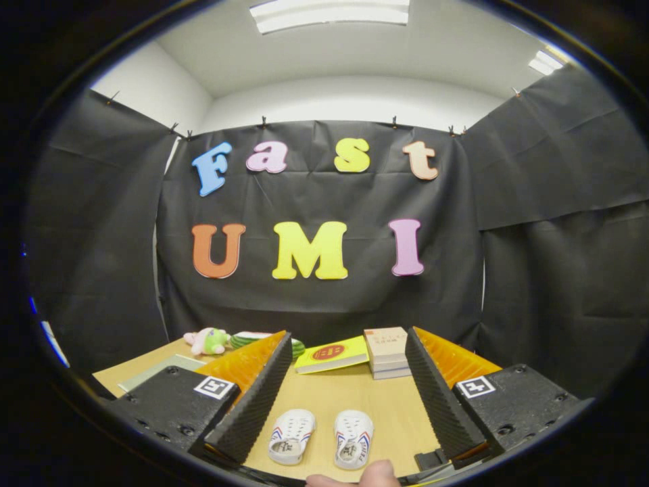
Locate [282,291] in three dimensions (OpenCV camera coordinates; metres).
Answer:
(-0.192, 0.249, 0.955)

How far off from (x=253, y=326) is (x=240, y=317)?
0.08 meters

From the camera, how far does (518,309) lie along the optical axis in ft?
1.88

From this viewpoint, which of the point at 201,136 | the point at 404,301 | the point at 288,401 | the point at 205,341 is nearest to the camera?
the point at 288,401

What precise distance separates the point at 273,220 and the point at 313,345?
27.21 inches

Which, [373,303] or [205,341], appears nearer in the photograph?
[205,341]

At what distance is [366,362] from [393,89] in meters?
1.87

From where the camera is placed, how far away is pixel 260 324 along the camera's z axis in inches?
36.71

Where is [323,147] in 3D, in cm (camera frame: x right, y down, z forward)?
(-1.8, -57.2, 103.0)

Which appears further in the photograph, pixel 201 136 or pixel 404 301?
pixel 201 136

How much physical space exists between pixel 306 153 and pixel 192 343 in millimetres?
1167

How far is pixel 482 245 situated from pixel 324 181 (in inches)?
33.46

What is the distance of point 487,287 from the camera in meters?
0.80

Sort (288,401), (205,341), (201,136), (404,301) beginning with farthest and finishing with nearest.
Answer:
(201,136), (404,301), (205,341), (288,401)

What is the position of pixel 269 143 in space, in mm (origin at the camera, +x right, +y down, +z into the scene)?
(-318, -627, 1052)

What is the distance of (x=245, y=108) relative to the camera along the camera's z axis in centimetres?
120.5

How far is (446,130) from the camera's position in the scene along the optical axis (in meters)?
1.02

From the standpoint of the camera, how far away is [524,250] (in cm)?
58.4

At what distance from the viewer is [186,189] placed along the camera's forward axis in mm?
1040

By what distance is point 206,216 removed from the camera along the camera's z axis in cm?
101.6

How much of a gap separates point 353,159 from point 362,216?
0.34m

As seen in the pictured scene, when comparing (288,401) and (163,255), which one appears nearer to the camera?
(288,401)

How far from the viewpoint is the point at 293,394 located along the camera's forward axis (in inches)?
19.84
